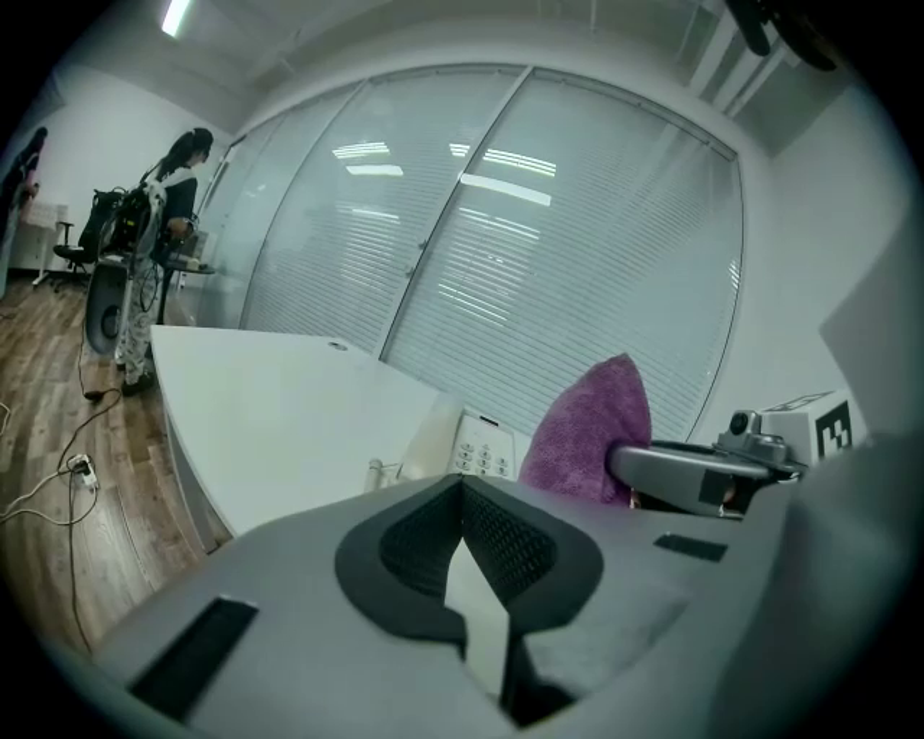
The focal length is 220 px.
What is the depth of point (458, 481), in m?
0.105
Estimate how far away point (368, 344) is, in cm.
75.3
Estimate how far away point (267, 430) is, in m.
0.215
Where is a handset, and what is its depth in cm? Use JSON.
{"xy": [428, 452], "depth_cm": 24.9}
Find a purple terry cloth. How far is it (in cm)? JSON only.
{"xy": [601, 412], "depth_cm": 12.3}
